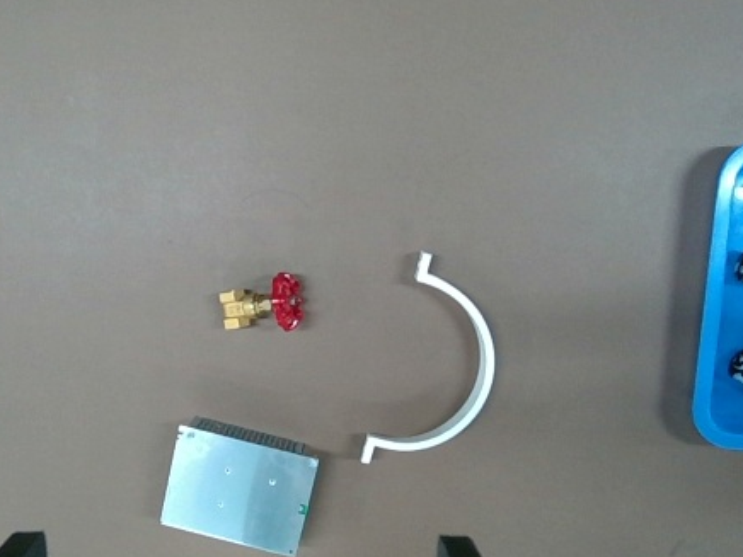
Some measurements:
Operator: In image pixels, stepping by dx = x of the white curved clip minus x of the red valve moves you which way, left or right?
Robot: Right
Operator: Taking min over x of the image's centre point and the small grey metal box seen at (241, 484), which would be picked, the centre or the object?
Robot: The object
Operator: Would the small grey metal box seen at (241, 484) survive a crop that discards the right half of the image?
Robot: Yes
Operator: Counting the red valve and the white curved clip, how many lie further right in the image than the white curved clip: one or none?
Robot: None
